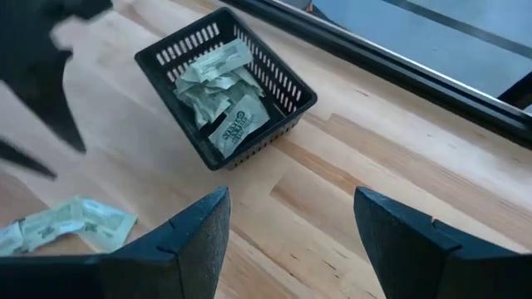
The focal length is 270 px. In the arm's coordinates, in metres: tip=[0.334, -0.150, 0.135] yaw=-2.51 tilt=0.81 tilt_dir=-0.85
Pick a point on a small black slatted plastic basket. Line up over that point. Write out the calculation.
Small black slatted plastic basket: pixel (226, 87)
Spot straight below the gripper: (299, 241)
Error right in the image ≈ -0.068 m
Error up in the image ≈ 0.146 m
Image right, in the arm's axes = (cos(yaw), sin(yaw)) = (cos(-2.51), sin(-2.51)) = (-0.807, -0.590)
Image up, in the arm's axes = (-sin(yaw), cos(yaw)) = (0.590, -0.807)
Move = error right × image right + error up × image up = -0.068 × (-0.807, -0.590) + 0.146 × (0.590, -0.807) = (0.141, -0.078) m
Target = tip + move = (0.334, -0.150) + (0.141, -0.078) = (0.475, -0.228) m
Distance to move = √(0.141² + (-0.078)²) = 0.161 m
Lined up before the move (within 0.02 m)? 0.161 ≥ 0.02, so no
